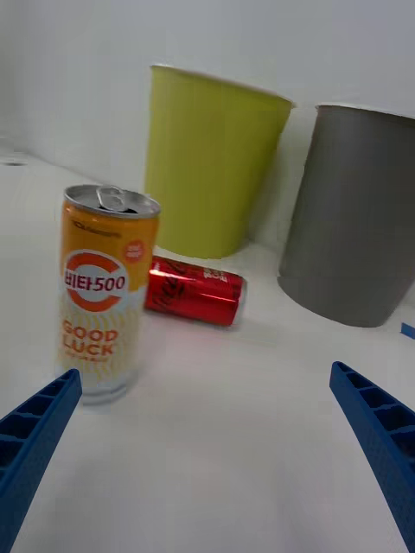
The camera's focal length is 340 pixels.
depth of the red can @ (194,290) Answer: It's about 12.4 in away.
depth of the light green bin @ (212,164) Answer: It's about 16.7 in away.
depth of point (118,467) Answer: It's about 7.5 in away.
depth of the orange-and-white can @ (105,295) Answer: It's about 7.2 in away.
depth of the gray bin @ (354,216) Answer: It's about 14.1 in away.
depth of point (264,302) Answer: It's about 16.3 in away.
